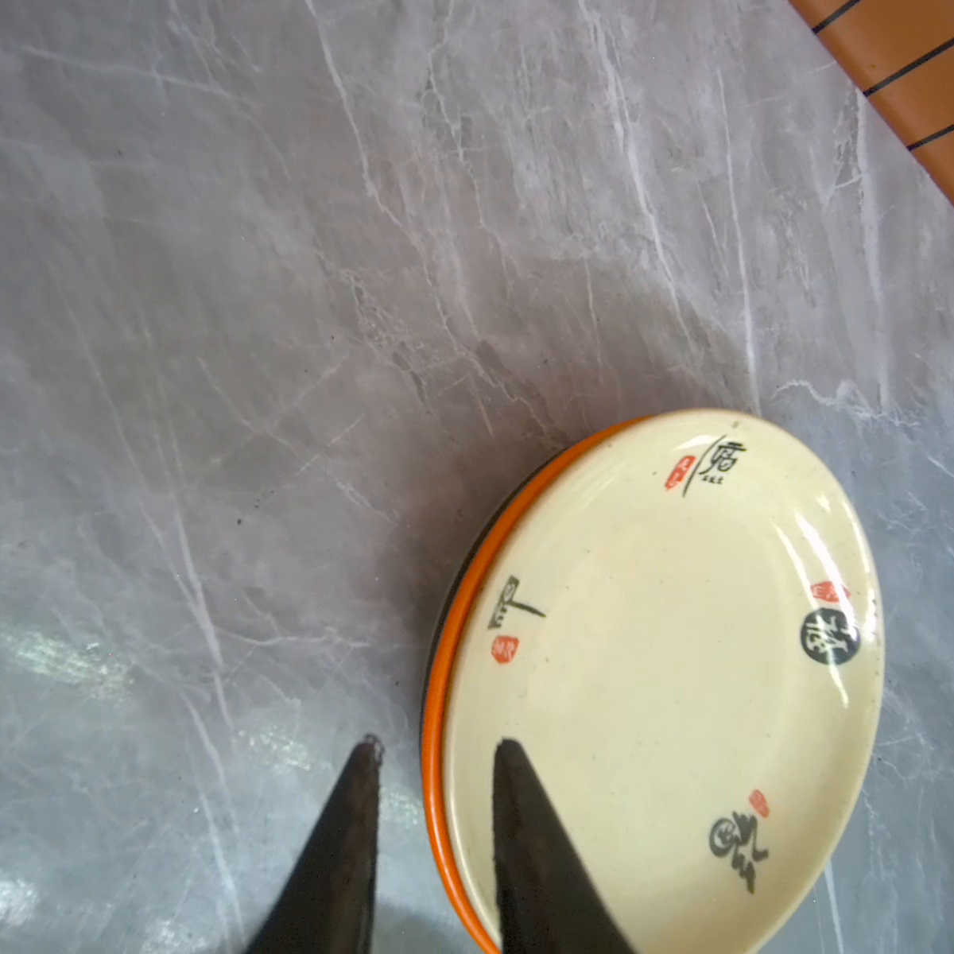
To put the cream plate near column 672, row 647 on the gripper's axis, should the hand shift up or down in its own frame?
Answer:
Go down.
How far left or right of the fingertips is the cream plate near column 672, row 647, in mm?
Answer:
That's 73 mm right.
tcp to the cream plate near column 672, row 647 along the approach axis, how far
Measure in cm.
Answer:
6.1 cm in the pointing direction.
